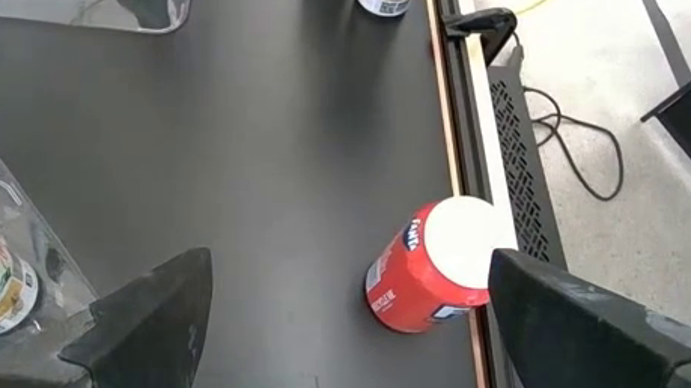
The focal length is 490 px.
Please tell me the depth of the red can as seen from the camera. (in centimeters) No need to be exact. 27 centimeters
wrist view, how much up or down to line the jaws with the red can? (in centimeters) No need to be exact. 9 centimeters down
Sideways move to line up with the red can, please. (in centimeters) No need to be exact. 6 centimeters to the right
